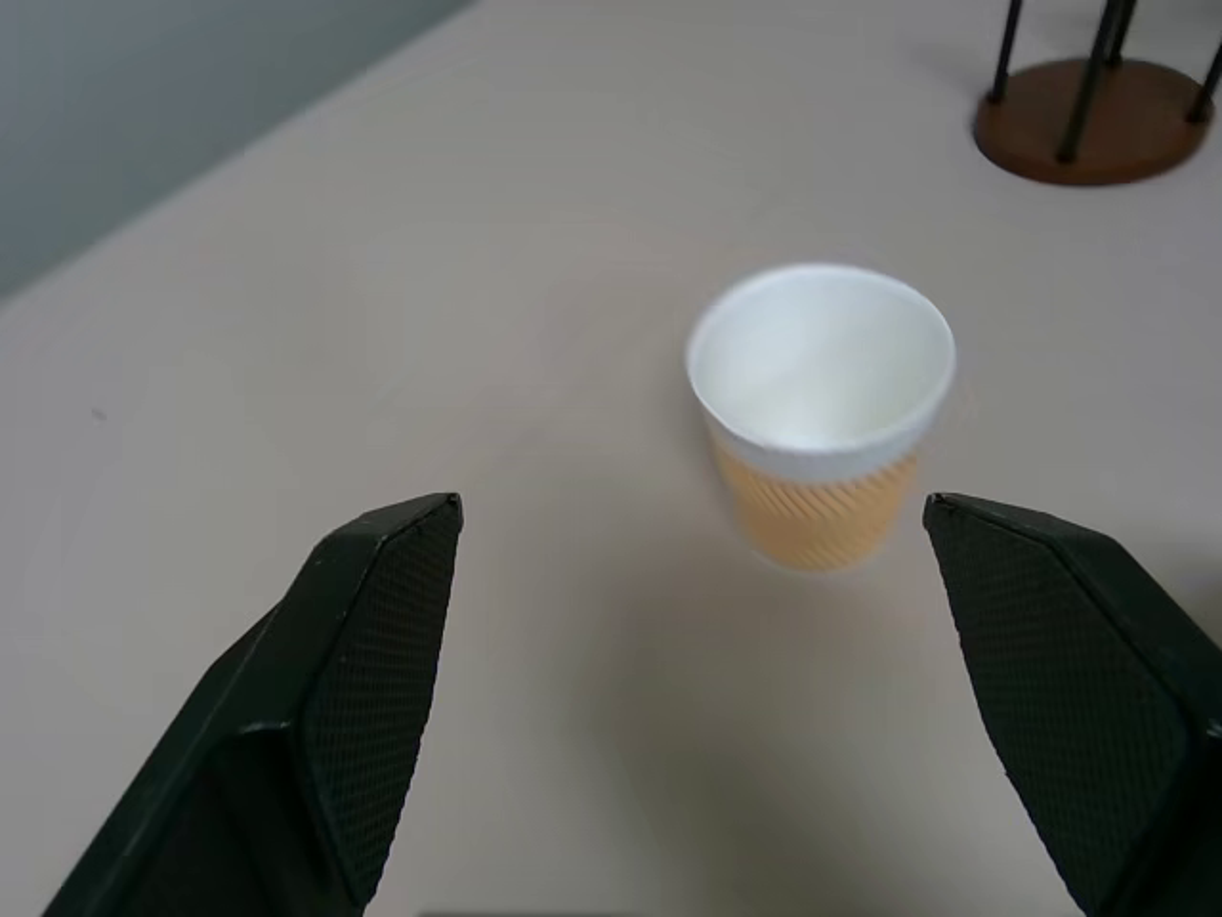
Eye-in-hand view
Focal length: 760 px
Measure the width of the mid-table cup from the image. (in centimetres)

I'd estimate 7 cm.

